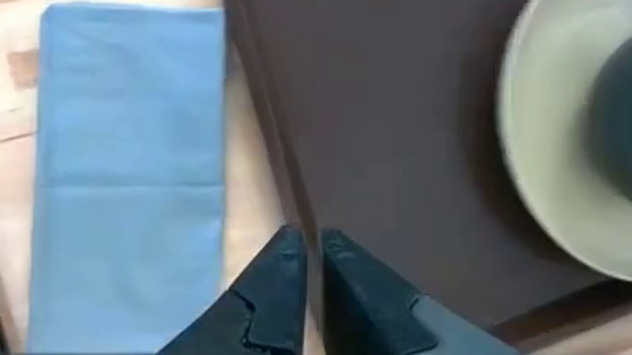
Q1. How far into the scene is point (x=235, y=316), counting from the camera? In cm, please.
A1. 6.8 cm.

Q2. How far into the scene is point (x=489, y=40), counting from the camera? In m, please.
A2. 0.389 m.

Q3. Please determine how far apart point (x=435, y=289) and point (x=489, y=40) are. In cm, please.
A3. 18.8 cm.

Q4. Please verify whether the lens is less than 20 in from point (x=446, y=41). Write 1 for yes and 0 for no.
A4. 1

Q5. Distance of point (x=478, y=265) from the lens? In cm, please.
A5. 39.2 cm.

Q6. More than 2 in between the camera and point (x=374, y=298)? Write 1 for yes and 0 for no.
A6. 1

